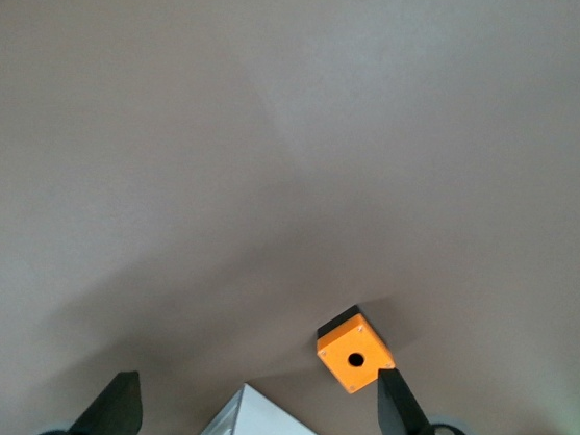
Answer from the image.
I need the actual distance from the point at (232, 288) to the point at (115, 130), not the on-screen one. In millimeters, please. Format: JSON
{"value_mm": 270}
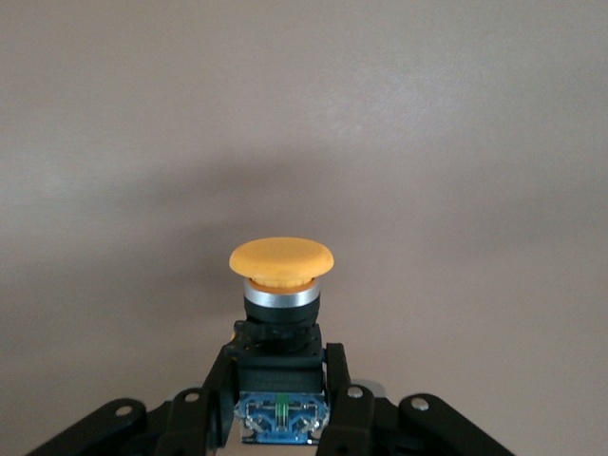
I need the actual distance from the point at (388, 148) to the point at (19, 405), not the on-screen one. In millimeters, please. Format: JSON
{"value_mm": 438}
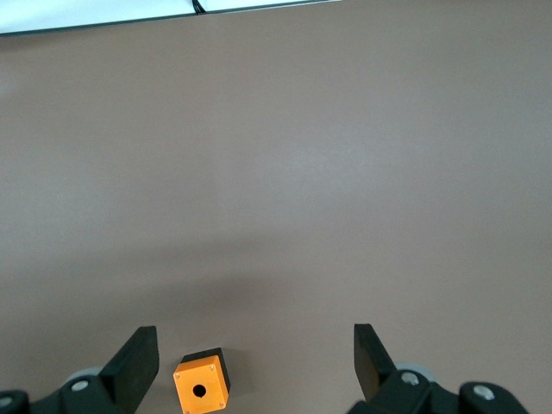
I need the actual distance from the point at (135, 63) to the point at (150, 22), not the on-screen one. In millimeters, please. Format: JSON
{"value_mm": 77}
